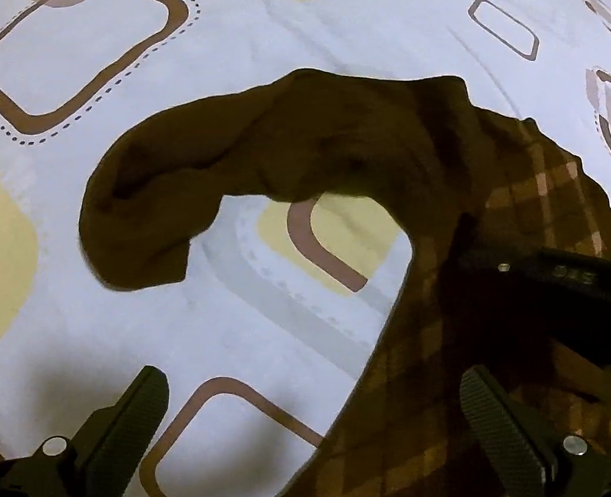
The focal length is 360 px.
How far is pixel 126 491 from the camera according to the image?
164 mm

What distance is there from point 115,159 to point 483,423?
0.705 feet

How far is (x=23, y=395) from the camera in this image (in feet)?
0.557

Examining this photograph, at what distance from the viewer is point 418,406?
20.0 cm

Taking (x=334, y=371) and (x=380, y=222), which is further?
(x=380, y=222)

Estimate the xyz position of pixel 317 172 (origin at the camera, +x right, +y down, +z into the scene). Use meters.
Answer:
(0.008, -0.052, 0.241)

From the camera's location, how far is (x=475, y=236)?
23.5 cm

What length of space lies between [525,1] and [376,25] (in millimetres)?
361

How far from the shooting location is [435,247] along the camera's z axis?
0.236 m

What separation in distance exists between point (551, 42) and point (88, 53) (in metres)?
0.590

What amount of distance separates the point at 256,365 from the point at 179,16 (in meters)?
0.320

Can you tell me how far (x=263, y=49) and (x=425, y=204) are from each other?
0.623ft

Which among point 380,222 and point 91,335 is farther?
point 380,222

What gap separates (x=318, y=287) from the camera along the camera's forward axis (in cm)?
22.3

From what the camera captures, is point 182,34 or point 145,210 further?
point 182,34

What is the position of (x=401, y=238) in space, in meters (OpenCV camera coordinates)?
(0.066, -0.007, 0.240)

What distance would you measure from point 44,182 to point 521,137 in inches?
15.48

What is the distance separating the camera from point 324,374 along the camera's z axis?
0.676 ft

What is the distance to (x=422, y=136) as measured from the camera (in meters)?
0.253

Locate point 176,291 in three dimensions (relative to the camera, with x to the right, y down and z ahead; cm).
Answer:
(-7.9, 2.6, 20.9)

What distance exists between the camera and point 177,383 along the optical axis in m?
0.192
